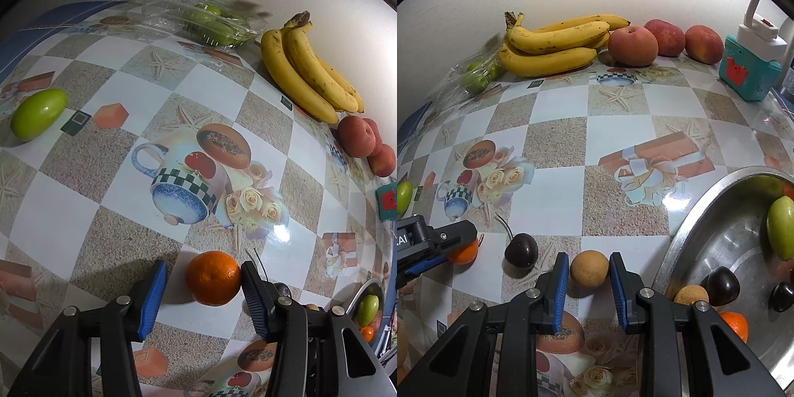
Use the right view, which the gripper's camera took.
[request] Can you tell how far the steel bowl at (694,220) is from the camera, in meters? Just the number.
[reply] 0.102
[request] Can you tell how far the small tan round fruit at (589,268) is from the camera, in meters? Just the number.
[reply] 0.109
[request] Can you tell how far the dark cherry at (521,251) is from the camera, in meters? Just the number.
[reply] 0.121
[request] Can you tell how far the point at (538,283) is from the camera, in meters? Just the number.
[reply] 0.087
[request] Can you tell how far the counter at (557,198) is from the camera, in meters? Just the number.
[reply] 0.154
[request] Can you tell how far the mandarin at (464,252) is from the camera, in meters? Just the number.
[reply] 0.121
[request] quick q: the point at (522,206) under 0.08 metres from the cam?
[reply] no
